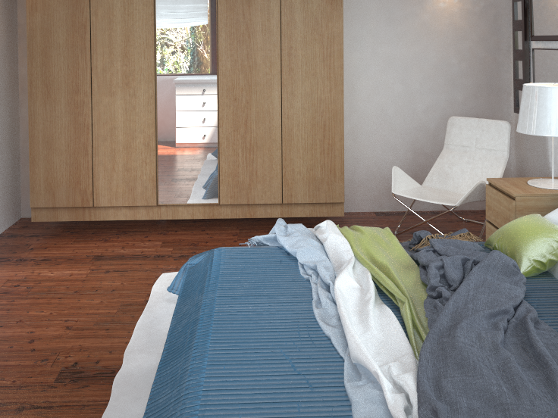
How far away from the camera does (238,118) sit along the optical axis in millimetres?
4605

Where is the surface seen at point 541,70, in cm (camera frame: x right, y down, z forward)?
(184, -95, 456)

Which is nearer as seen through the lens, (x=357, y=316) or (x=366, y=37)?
(x=357, y=316)

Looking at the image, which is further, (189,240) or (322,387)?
(189,240)

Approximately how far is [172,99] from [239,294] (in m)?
2.05

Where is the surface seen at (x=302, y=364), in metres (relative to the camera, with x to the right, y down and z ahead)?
(0.08, 0.50, 2.35)

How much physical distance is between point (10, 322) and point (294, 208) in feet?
6.74

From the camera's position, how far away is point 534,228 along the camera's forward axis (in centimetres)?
319

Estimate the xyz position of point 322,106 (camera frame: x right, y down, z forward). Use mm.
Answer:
(307, -710, 4608)

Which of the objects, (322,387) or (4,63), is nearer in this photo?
(322,387)

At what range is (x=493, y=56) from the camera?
515 centimetres

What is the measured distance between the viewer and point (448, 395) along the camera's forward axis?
1917 mm

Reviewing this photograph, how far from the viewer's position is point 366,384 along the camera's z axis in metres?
2.10

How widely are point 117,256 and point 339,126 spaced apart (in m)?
1.71

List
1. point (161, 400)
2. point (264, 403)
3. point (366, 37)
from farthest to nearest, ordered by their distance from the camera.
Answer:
point (366, 37) → point (161, 400) → point (264, 403)

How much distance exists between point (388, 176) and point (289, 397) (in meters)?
3.40

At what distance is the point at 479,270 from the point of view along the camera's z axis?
267 cm

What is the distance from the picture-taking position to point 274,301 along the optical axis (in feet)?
9.40

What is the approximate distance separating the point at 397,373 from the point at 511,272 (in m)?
0.83

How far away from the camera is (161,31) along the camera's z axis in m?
4.45

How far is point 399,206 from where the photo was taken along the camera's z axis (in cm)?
543

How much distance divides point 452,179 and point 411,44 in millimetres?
1122

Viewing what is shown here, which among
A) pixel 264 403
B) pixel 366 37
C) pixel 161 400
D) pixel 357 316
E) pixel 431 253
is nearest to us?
pixel 264 403
